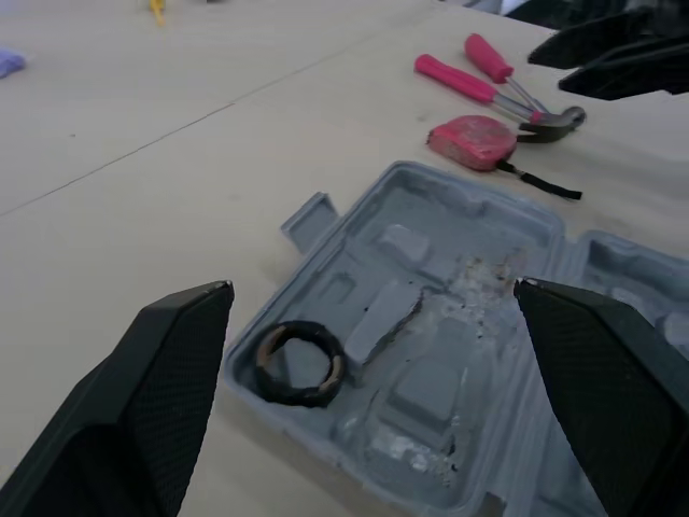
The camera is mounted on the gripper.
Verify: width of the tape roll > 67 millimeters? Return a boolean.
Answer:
False
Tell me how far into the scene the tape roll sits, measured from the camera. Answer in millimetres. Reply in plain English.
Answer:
The distance from the camera to the tape roll is 189 millimeters.
